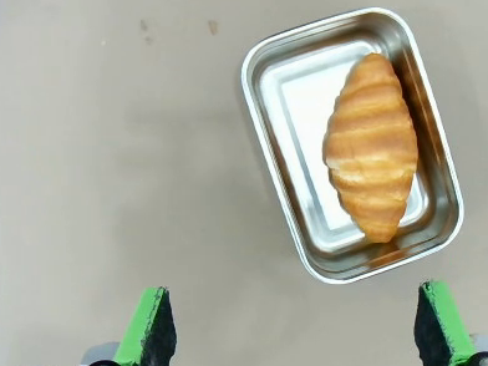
What length does the bread located at (370, 141) have? Give it in inches.
Answer: about 5.0 inches
Give your best guess for how wide the bread located at (370, 141) is. Give it in inches.
Answer: about 2.7 inches
Length of the container located at (295, 71) (longest side)? Give it in inches.
Answer: about 7.5 inches
